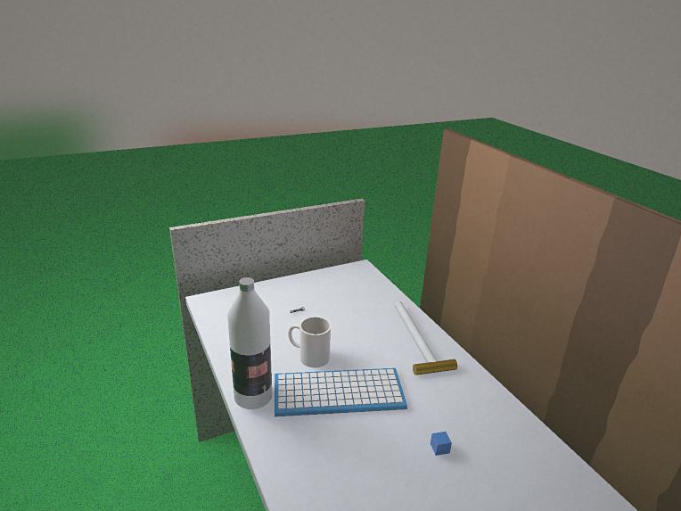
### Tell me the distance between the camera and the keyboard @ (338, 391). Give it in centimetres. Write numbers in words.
One hundred seventeen centimetres.

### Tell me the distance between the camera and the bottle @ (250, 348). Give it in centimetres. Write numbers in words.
One hundred five centimetres.

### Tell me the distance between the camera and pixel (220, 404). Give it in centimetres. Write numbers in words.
One hundred eighty-six centimetres.

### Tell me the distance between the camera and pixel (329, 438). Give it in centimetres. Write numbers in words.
One hundred seven centimetres.

